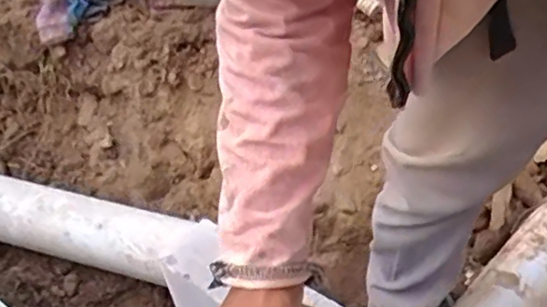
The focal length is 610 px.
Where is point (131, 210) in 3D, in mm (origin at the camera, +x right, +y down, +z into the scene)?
(-246, 99, 1056)

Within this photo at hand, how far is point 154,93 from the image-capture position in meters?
1.122

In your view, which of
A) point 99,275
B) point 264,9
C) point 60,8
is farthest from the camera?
point 60,8

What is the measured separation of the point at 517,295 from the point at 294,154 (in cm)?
59.7

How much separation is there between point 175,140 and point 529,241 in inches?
24.71

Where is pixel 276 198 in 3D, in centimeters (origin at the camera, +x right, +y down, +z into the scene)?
(0.2, 3.0, 41.2)

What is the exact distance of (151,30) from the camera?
1134 millimetres

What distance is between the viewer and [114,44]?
1.143m

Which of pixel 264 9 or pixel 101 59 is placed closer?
pixel 264 9

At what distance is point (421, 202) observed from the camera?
0.685 metres

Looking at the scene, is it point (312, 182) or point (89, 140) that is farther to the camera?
point (89, 140)

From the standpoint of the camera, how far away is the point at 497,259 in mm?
940

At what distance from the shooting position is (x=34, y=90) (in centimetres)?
124.4

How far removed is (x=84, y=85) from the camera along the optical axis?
46.15 inches

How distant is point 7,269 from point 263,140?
857mm

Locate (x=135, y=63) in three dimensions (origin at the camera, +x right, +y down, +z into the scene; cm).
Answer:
(-25.2, -16.3, 113.2)

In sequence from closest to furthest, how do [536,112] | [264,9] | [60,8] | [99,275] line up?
[264,9]
[536,112]
[99,275]
[60,8]

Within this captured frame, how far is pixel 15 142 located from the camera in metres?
1.272

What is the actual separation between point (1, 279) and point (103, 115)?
351mm

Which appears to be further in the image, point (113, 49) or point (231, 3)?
point (113, 49)

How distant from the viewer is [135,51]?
113.1 centimetres

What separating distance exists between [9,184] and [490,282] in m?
0.837

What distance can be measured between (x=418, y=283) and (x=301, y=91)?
0.502m
